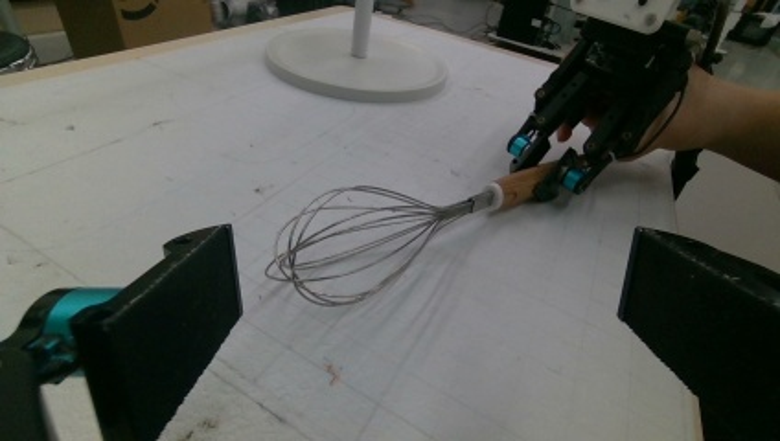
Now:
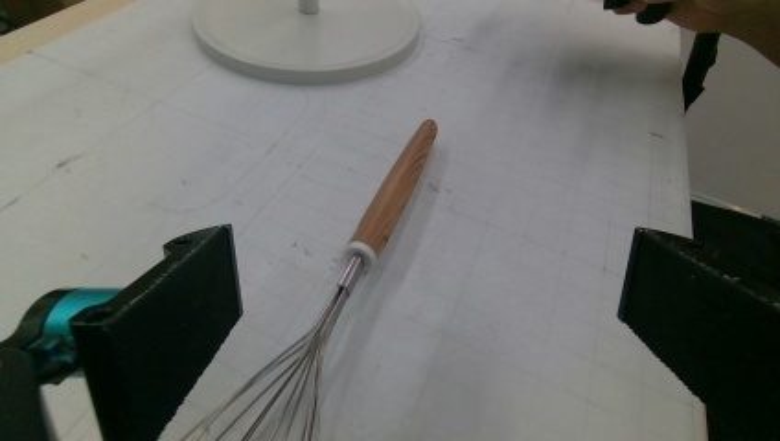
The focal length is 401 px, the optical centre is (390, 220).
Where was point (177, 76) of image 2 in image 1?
[250, 84]
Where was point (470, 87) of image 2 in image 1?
[487, 118]
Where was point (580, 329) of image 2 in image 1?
[579, 276]
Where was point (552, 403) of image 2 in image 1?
[554, 318]
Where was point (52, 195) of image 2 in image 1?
[148, 140]
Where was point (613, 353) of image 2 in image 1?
[608, 295]
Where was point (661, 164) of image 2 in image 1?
[650, 182]
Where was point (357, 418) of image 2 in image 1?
[386, 304]
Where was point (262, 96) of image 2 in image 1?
[316, 103]
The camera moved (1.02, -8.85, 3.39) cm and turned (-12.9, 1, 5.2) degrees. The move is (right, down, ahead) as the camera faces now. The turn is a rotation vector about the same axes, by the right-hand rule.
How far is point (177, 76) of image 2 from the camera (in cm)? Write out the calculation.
Same point in image 1: (250, 84)
Lens distortion: small
Corrected for the turn = (250, 84) rotated by (12.9, -1, -5.2) degrees = (209, -12)
Shift in y = -12 - 76 = -88 px
Pixels from centre = -12 - 220 = -232 px
Depth = (focal length * move down - pixels from centre * move ahead) / shift = (401 * (-8.85) - (-232) * 3.39) / (-88) = (-3548.85 - (-786.48)) / (-88) = -2762.37 / (-88) = 31.4 cm
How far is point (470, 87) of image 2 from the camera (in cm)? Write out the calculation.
Same point in image 1: (487, 118)
Lens distortion: small
Corrected for the turn = (487, 118) rotated by (12.9, -1, -5.2) degrees = (473, 6)
Shift in y = 6 - 87 = -81 px
Pixels from centre = 6 - 220 = -214 px
Depth = (focal length * move down - pixels from centre * move ahead) / shift = (401 * (-8.85) - (-214) * 3.39) / (-81) = (-3548.85 - (-725.46)) / (-81) = -2823.39 / (-81) = 34.9 cm
